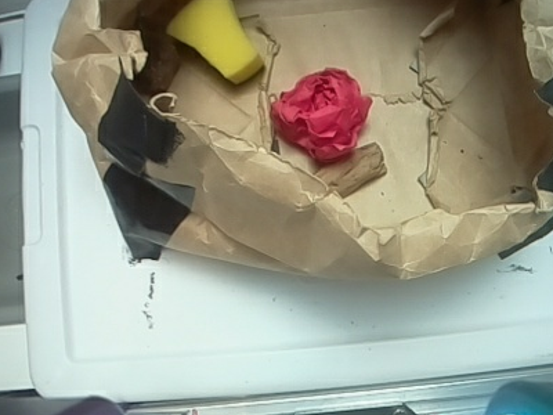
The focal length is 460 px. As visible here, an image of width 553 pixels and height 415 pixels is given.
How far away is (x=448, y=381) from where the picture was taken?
0.901ft

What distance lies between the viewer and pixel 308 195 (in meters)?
0.194

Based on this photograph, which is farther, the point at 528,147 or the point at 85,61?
the point at 528,147

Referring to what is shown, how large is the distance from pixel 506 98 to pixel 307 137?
13.9cm

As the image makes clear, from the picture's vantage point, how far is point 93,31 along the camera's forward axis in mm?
222

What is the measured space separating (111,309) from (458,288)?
0.227 m

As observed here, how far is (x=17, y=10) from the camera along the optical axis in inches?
14.05

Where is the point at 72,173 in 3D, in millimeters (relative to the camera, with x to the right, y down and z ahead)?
(-139, -24, 317)

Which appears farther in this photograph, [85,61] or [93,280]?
[93,280]

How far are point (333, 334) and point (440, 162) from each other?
0.133m

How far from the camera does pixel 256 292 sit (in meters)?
0.293

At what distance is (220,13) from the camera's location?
298 mm

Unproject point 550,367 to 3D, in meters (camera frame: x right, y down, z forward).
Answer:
(0.178, 0.102, 0.273)

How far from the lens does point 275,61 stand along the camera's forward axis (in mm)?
326

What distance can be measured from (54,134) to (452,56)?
0.279 metres

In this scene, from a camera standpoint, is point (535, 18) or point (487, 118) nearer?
point (535, 18)

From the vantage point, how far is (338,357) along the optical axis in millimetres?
281

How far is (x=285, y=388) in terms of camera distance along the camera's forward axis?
28.0 cm

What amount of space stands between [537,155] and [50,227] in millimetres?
323

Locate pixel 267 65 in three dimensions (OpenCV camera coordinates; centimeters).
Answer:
(-0.6, -9.7, 32.4)

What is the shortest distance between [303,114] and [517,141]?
0.144 meters
